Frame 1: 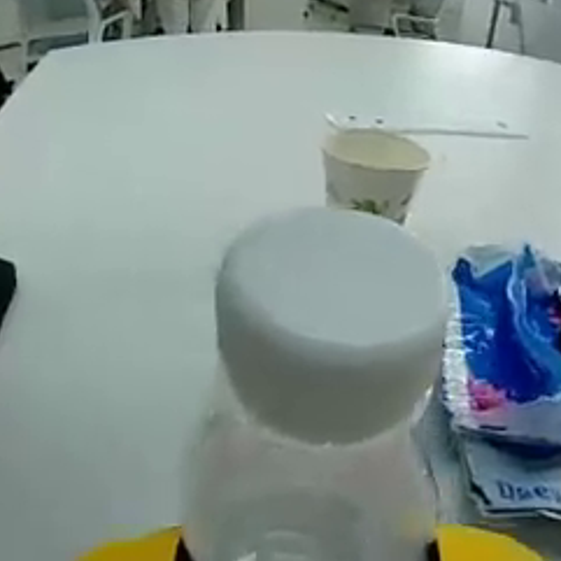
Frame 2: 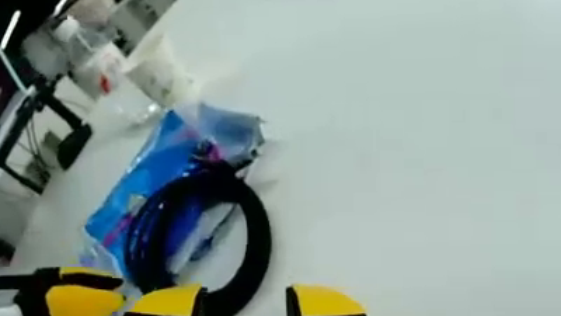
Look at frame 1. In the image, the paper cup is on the right.
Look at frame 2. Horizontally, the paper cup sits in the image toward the left.
